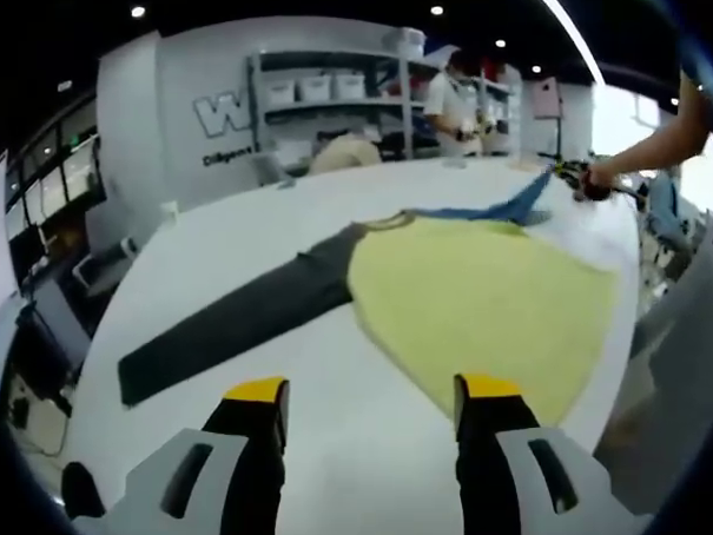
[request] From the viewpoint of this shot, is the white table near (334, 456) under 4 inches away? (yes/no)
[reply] No
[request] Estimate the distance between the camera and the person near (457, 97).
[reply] Roughly 54.4 inches
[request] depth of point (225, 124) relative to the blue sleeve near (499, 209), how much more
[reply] Roughly 59.9 inches
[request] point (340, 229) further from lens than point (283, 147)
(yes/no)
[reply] No
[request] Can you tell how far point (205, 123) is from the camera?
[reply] Roughly 74.1 inches
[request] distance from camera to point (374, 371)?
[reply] Roughly 8.1 inches
